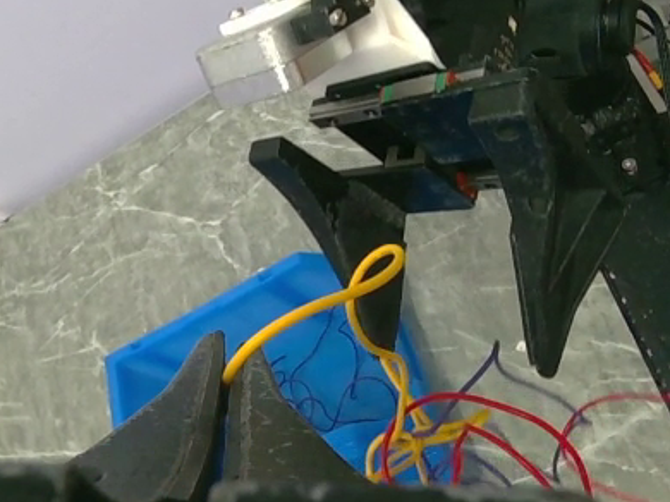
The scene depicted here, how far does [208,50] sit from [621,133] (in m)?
0.406

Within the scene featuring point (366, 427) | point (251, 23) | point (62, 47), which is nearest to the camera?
point (251, 23)

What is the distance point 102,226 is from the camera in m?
0.809

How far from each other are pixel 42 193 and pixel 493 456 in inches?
27.94

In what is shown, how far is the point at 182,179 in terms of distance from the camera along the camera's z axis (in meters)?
0.770

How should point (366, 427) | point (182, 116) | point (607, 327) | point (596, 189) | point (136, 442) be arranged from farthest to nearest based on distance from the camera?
point (182, 116)
point (607, 327)
point (366, 427)
point (596, 189)
point (136, 442)

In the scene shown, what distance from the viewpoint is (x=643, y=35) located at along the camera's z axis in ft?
1.866

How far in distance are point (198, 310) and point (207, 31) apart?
1.293 feet

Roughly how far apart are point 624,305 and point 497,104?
1.093 ft

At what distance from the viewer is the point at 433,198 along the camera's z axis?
1.083 ft

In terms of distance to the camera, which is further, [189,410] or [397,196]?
[397,196]

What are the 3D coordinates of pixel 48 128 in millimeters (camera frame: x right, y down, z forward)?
(-369, -159, 839)

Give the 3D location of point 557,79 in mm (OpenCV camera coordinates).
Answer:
(157, -121, 502)

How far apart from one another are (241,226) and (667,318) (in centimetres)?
39.8

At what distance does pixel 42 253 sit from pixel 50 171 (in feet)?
0.426

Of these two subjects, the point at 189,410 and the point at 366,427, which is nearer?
the point at 189,410

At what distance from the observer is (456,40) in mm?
278

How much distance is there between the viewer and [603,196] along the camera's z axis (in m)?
0.275

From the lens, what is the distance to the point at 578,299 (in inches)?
11.36

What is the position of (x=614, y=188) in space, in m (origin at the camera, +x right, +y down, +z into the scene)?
(0.108, -0.024, 0.274)

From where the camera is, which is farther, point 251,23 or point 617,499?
point 617,499

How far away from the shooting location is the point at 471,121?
23.0 centimetres

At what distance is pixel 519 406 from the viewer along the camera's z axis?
1.678 feet
